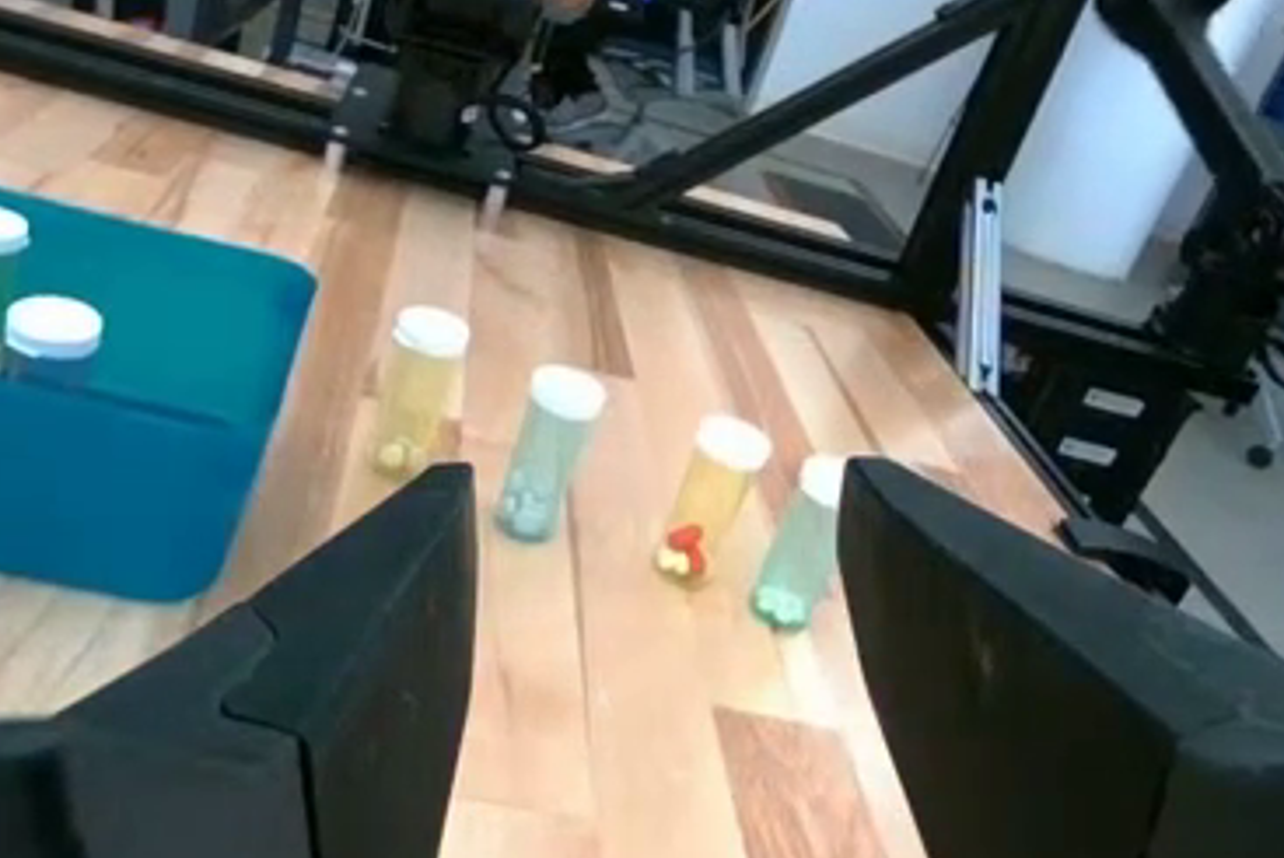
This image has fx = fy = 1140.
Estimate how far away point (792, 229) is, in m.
0.855
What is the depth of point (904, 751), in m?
0.091
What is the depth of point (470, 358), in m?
0.549
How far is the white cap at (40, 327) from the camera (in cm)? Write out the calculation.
Actual span ≈ 2.6 cm
Opposite edges: (5, 327), (99, 327)
Apparent span = 99 − 5 = 94 px
Depth = focal length × actual span / apparent span = 1140 × 2.6 / 94 = 31.5 cm
